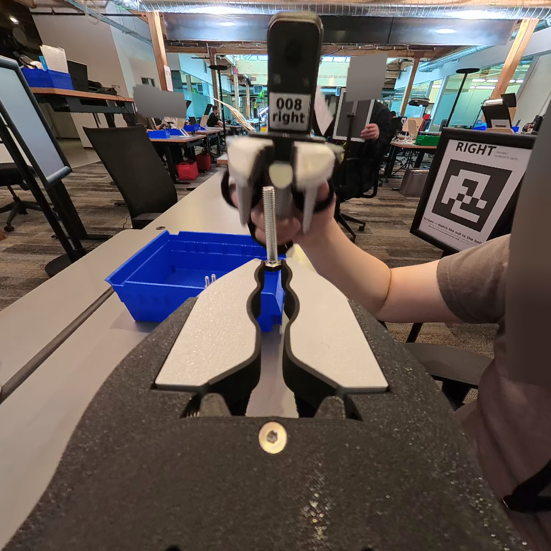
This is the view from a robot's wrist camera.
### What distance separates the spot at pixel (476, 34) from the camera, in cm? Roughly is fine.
432cm

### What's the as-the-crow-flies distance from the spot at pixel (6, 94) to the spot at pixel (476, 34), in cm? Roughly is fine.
706cm

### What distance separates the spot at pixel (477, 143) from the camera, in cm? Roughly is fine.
56cm

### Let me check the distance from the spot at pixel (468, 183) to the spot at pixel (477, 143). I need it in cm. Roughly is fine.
9cm

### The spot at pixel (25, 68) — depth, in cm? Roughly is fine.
153cm

